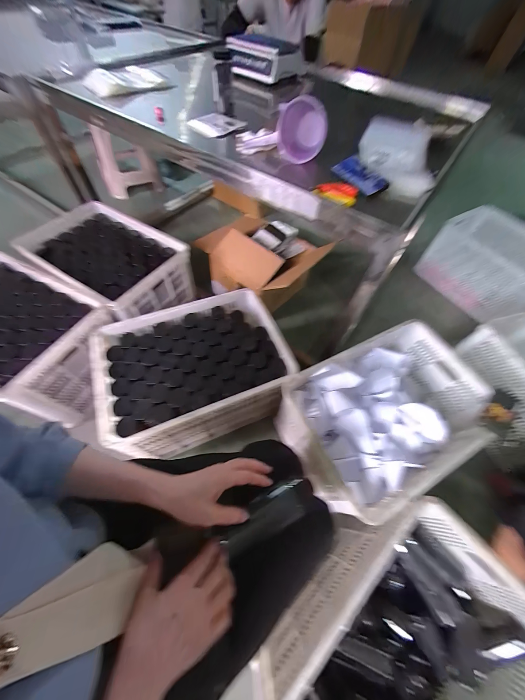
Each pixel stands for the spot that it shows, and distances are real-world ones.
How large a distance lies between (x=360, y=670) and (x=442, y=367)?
897 millimetres

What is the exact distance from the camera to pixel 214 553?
36.6 cm

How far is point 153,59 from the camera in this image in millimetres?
1011

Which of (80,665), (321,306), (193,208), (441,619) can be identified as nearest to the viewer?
(80,665)

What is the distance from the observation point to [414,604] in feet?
2.202

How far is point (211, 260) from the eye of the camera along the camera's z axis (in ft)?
3.864

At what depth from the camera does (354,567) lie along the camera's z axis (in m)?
0.642

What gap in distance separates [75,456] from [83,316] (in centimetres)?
67.5

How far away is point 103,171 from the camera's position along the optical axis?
1.756m

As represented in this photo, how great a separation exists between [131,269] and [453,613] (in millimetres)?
1510

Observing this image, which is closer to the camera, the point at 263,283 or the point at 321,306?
the point at 263,283

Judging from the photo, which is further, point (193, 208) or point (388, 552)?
point (193, 208)

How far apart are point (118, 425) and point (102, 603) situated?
511 millimetres

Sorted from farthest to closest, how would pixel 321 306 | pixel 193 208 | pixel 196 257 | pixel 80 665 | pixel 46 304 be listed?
pixel 193 208
pixel 321 306
pixel 196 257
pixel 46 304
pixel 80 665

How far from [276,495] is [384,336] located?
2.234ft

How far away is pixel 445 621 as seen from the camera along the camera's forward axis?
0.613 metres

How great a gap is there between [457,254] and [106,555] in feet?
6.479

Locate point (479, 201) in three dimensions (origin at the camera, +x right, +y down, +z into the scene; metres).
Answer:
(1.274, -0.871, 1.447)

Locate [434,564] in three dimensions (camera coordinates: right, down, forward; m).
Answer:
(0.480, 0.598, 0.687)

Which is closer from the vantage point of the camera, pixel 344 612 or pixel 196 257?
pixel 344 612

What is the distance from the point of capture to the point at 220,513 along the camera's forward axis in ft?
1.148

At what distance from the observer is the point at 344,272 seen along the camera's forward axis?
57.83 inches

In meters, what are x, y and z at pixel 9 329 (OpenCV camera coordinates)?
(-0.878, -0.070, 0.854)
